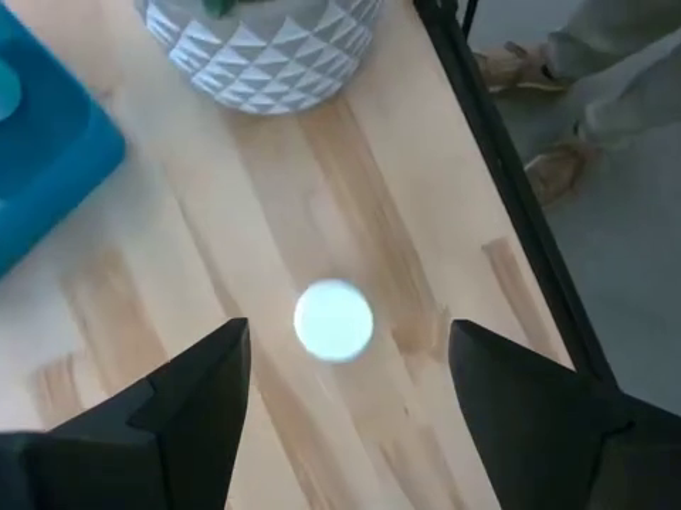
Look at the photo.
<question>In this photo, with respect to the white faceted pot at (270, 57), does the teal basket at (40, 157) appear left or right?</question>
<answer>left</answer>
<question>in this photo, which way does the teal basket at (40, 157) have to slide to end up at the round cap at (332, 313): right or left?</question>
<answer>right</answer>
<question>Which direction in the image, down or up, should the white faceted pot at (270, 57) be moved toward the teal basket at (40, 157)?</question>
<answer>down</answer>
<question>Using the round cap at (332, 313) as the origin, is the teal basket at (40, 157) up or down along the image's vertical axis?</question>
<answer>up</answer>
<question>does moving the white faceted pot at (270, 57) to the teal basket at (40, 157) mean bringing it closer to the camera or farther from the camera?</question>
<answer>farther</answer>
